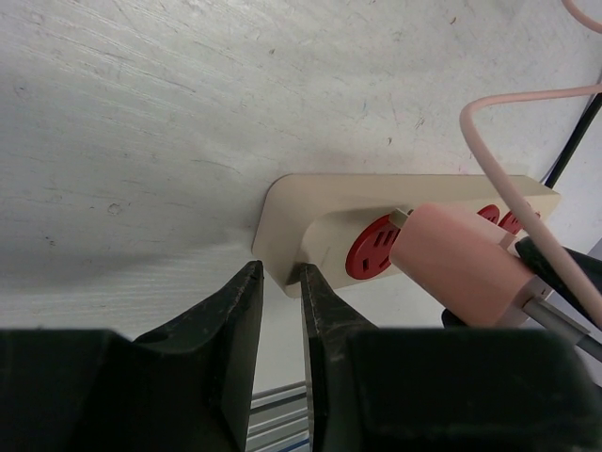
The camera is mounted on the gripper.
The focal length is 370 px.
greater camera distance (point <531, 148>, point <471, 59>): point <531, 148>
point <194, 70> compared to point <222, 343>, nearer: point <222, 343>
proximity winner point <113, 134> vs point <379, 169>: point <113, 134>
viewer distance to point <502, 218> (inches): 9.5
